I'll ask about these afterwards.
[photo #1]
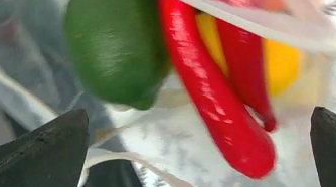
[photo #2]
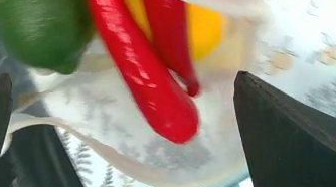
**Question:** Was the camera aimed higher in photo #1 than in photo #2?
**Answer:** yes

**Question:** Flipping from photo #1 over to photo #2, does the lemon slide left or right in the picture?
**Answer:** left

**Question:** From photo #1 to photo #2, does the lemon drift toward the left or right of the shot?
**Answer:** left

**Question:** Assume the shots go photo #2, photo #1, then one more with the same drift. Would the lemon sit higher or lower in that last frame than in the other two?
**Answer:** lower

